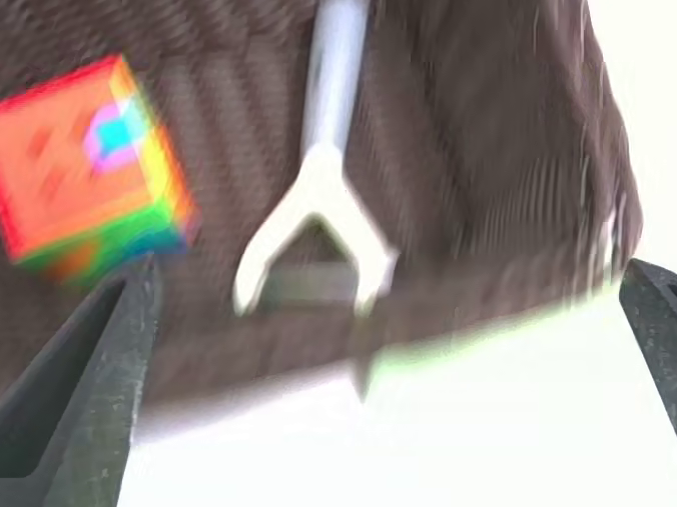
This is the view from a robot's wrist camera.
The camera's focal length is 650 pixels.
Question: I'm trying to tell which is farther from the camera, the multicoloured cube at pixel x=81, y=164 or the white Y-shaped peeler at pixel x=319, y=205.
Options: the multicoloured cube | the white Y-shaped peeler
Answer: the white Y-shaped peeler

